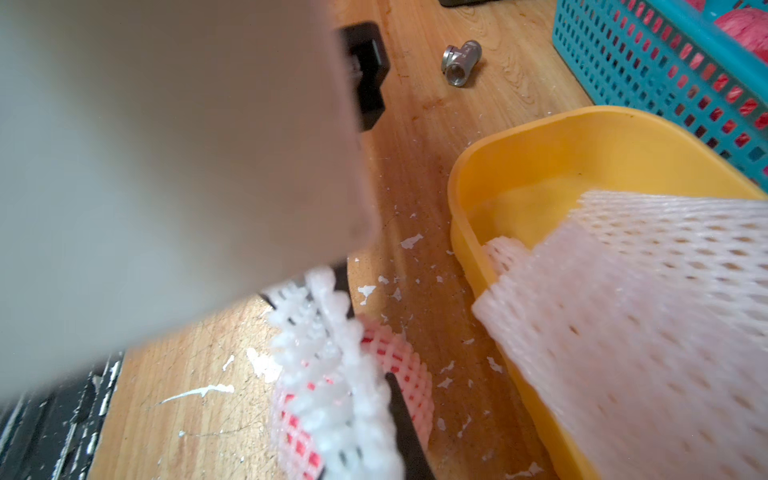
Operator: How wide must the gripper open to fit around the small metal fitting, in cm?
Robot: 4
Operator: Okay, and how long is the small metal fitting, in cm?
Robot: 6
